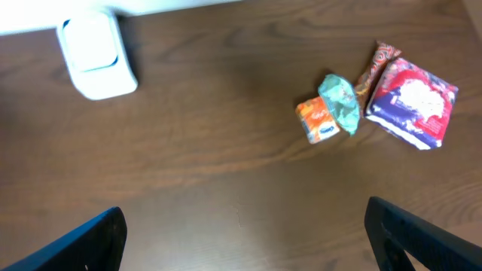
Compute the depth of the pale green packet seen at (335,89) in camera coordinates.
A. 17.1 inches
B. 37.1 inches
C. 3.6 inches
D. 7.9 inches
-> A. 17.1 inches
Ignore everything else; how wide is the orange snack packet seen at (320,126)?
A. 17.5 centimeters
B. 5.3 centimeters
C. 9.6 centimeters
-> B. 5.3 centimeters
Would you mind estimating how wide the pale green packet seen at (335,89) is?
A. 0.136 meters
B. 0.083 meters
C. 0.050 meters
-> C. 0.050 meters
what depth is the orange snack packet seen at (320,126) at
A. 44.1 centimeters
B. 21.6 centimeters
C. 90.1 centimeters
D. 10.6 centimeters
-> A. 44.1 centimeters
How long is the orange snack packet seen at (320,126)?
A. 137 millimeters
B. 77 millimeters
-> B. 77 millimeters
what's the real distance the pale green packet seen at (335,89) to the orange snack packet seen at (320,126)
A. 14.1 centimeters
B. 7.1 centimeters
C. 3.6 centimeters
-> B. 7.1 centimeters
